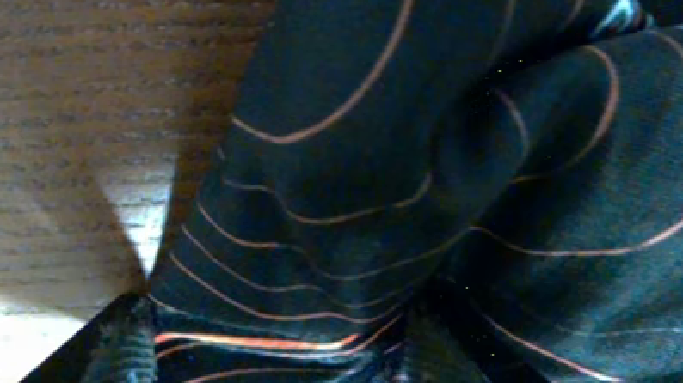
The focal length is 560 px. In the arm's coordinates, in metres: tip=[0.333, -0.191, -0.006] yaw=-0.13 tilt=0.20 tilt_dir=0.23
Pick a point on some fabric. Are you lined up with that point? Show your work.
Fabric: at (499, 244)
Where the gripper would land: (272, 320)
Offset right in the image ≈ 0.035 m
Offset up in the image ≈ 0.017 m
Image right, in the arm's axes = (cos(yaw), sin(yaw)) = (cos(-0.13), sin(-0.13)) = (0.992, -0.130)
Image up, in the arm's axes = (-sin(yaw), cos(yaw)) = (0.130, 0.992)
Move = offset right × image right + offset up × image up = 0.035 × (0.992, -0.130) + 0.017 × (0.130, 0.992) = (0.037, 0.012) m
Target = tip + move = (0.333, -0.191) + (0.037, 0.012) = (0.370, -0.179) m
Distance to move = √(0.037² + 0.012²) = 0.039 m
Lined up (within 0.02 m)? 0.039 ≥ 0.02, so no
